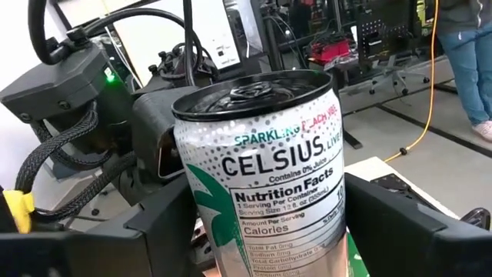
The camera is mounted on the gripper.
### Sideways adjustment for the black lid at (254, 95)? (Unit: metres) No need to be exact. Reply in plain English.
Something like 0.01 metres to the left.

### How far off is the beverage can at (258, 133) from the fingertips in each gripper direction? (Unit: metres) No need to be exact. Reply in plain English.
Roughly 0.01 metres to the left, 0.03 metres up and 0.04 metres back.

